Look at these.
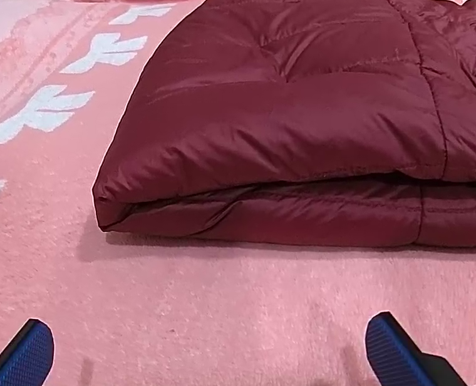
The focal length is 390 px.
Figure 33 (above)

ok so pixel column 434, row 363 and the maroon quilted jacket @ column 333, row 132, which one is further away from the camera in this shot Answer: maroon quilted jacket @ column 333, row 132
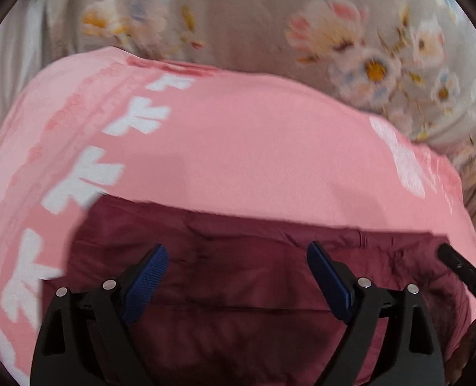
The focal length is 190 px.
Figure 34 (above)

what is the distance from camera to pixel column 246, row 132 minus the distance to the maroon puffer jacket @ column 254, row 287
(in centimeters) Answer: 14.4
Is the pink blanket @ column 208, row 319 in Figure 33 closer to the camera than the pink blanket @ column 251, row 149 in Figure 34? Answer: yes
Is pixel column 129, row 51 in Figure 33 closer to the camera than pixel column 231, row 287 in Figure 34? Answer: no
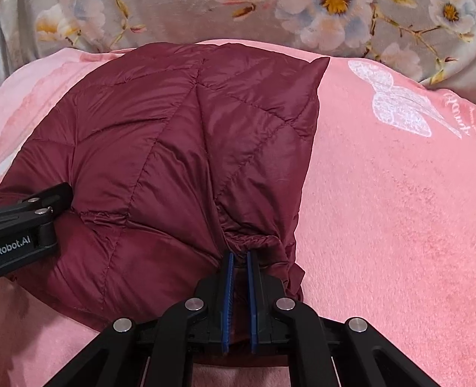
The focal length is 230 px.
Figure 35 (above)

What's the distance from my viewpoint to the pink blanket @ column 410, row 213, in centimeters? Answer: 15.7
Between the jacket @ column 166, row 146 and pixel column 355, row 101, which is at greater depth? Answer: pixel column 355, row 101
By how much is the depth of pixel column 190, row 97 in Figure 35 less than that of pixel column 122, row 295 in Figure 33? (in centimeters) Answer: 3.7
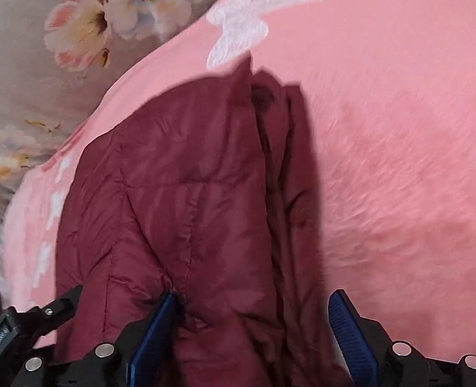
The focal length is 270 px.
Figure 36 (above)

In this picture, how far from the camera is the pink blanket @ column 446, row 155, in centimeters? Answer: 11.4
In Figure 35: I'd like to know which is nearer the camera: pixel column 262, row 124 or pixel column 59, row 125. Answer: pixel column 262, row 124
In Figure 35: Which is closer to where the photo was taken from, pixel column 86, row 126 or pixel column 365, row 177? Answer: pixel column 86, row 126
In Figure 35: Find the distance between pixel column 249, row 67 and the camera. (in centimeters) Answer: 14.5
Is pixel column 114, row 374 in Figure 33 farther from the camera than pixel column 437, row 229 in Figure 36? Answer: yes
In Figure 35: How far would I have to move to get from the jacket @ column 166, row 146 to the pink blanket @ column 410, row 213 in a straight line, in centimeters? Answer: 19.2
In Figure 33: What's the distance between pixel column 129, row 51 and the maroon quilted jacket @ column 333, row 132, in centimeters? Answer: 37.6
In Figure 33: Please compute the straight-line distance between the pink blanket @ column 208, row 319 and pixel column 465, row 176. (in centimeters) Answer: 12.6
